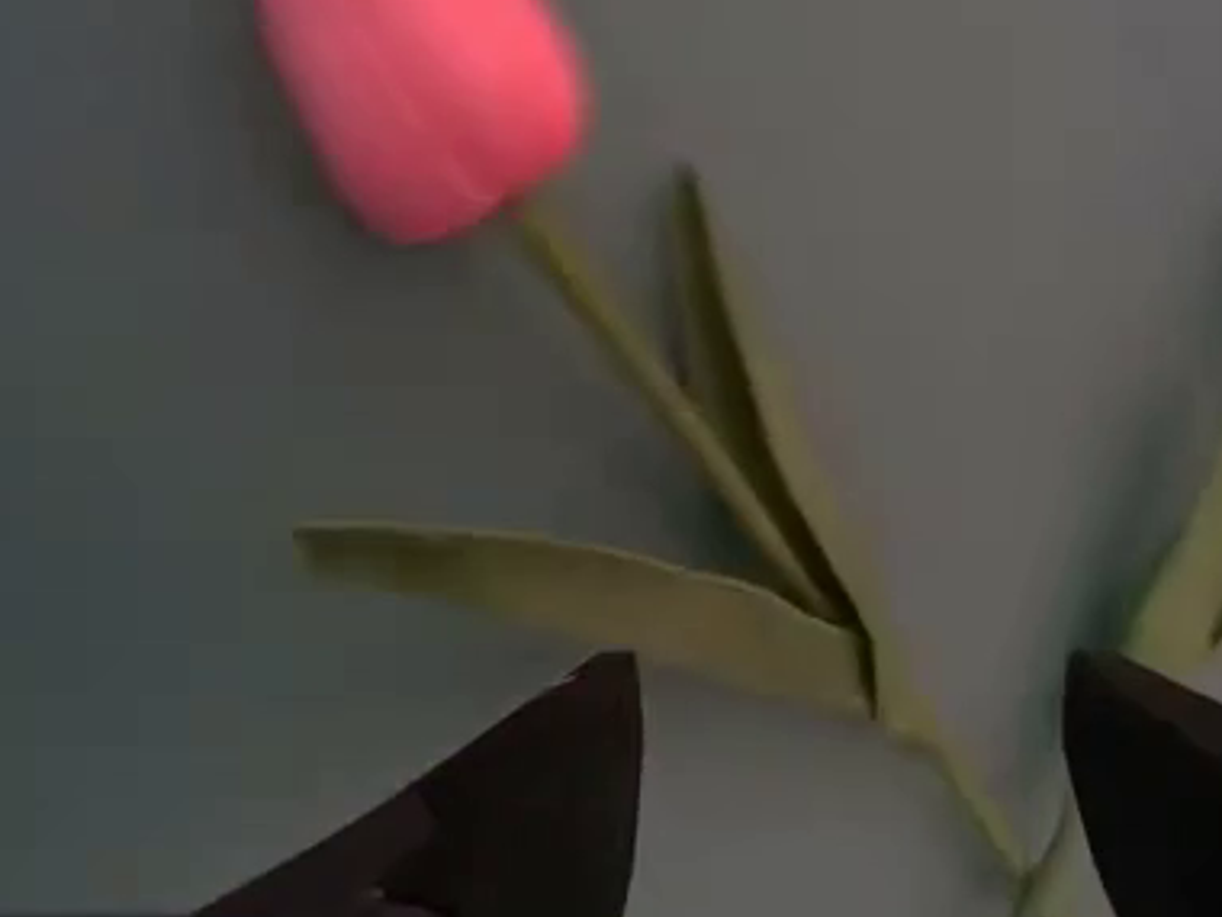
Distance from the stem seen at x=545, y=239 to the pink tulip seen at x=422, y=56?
3.0 cm
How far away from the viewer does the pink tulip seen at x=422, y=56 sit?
10.6 cm
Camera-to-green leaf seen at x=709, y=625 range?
13.8 cm
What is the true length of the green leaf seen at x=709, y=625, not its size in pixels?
7.6 cm
